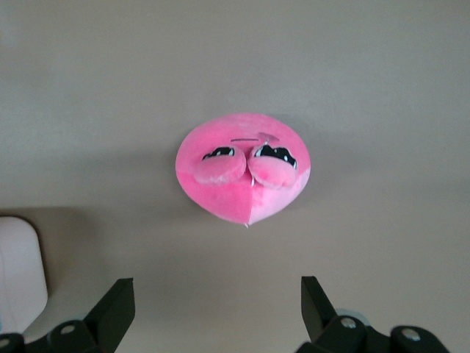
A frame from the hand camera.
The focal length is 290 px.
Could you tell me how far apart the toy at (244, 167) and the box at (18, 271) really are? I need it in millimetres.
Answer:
Approximately 410 mm.
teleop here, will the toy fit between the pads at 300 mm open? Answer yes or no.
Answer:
Yes.
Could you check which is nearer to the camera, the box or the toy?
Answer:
The toy.
